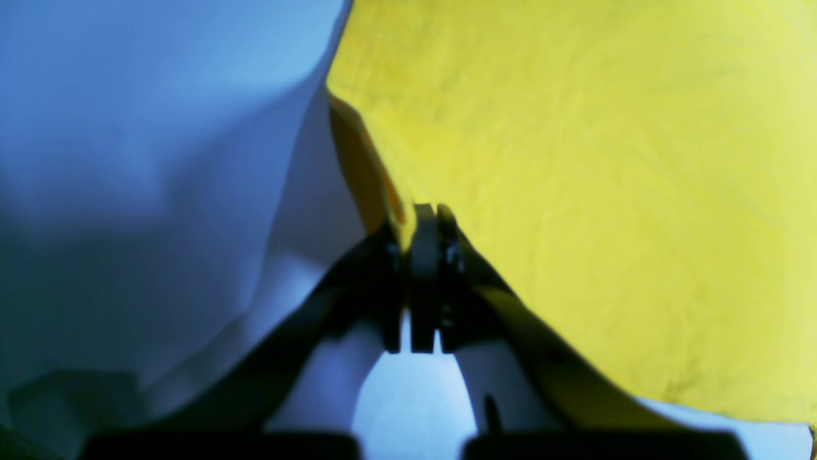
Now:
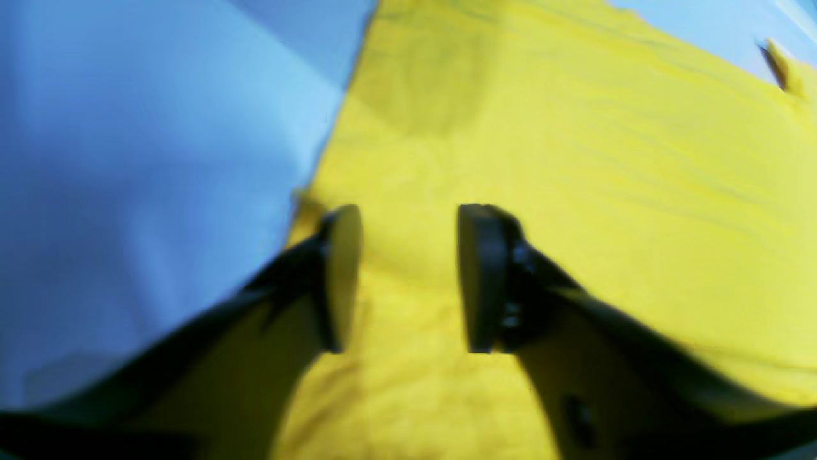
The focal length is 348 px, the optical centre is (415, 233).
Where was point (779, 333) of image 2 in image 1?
[798, 76]
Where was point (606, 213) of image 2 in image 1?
out of view
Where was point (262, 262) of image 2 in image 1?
out of view
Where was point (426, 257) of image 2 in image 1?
out of view
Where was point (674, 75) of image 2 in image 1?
out of view
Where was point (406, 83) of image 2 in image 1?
out of view
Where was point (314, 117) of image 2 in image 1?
out of view
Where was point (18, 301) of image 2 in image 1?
out of view
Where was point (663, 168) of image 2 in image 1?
out of view
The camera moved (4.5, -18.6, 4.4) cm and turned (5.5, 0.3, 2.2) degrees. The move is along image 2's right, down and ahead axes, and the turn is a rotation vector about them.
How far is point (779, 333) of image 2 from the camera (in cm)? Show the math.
Match in image 1: (798, 76)
Lens distortion: too large to triangulate
Estimated depth: about 24.6 cm
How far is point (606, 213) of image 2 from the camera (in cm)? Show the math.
Match in image 1: out of view, so can't triangulate
Estimated depth: about 23.7 cm
